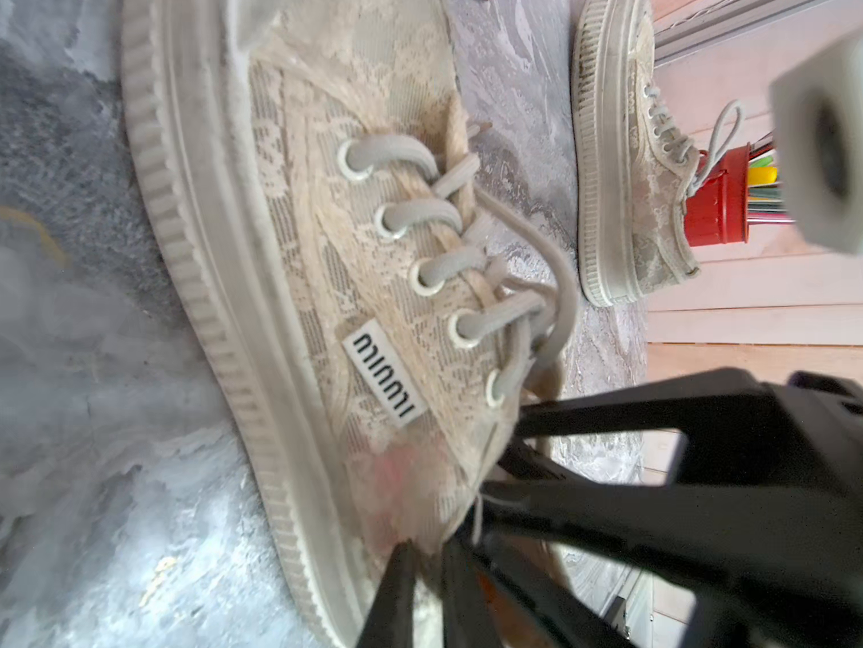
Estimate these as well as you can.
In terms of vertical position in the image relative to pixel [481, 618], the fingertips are further up.
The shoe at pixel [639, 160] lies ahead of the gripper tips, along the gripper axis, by 10.6 in.
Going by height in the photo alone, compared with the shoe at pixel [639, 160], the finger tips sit lower.
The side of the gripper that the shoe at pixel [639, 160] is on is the right.
